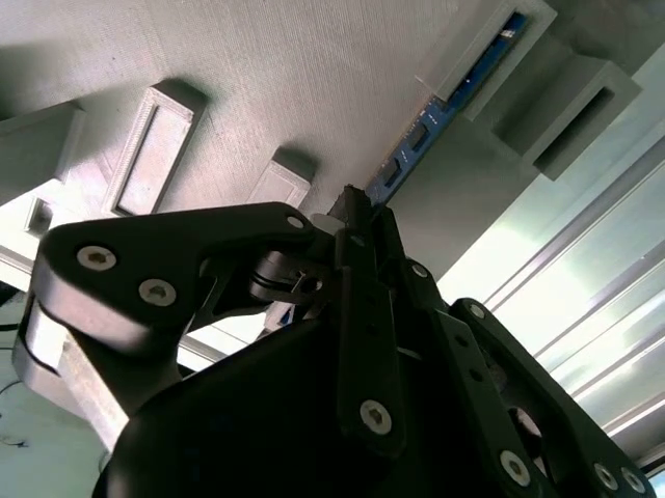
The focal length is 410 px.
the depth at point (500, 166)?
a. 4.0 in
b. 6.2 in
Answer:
b
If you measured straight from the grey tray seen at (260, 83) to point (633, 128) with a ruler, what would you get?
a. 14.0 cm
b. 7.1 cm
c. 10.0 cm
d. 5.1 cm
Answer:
a
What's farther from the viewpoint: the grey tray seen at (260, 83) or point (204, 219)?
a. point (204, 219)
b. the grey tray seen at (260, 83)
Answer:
b
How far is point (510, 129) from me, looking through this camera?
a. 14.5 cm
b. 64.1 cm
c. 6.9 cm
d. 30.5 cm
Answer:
a
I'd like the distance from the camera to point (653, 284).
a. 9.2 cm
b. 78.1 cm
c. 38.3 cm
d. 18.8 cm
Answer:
d
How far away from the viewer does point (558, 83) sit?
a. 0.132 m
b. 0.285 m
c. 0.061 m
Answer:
a
